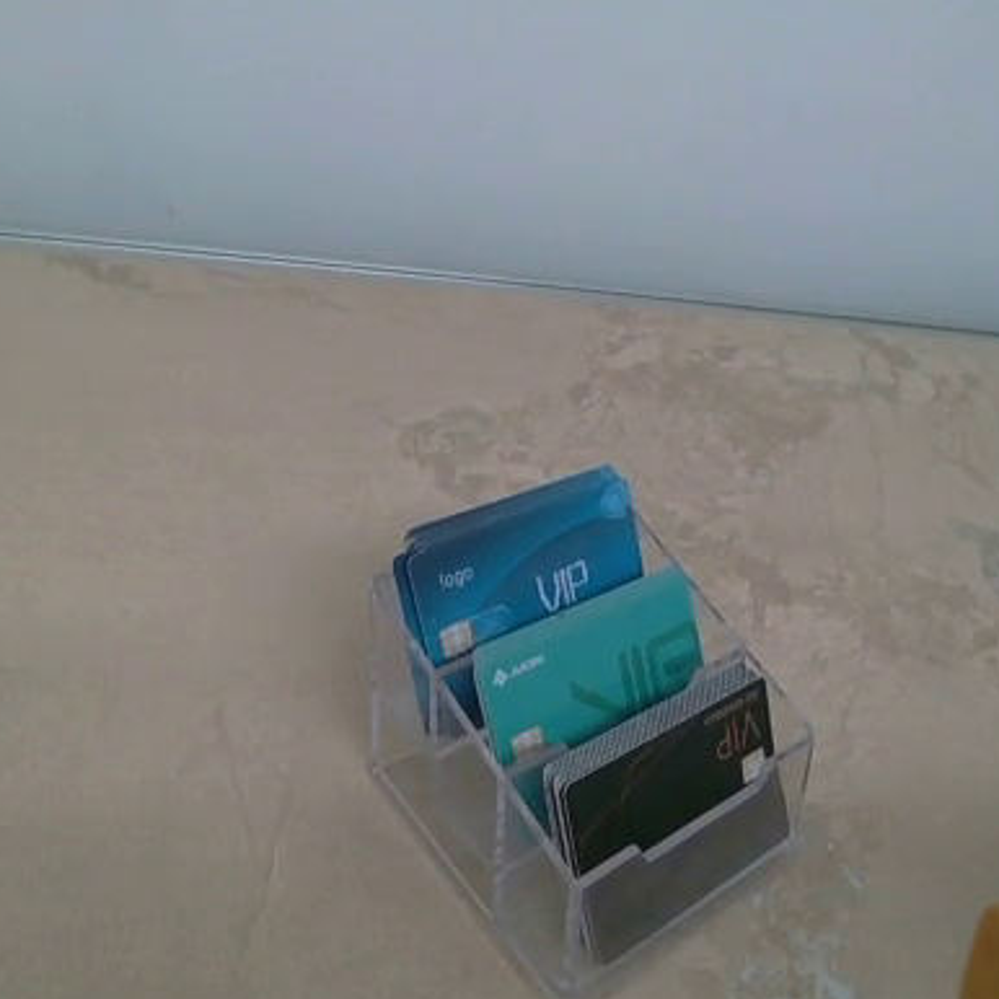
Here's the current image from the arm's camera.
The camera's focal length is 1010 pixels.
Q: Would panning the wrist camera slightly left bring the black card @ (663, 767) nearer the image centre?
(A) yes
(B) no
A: B
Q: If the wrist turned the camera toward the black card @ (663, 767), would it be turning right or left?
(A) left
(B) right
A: B
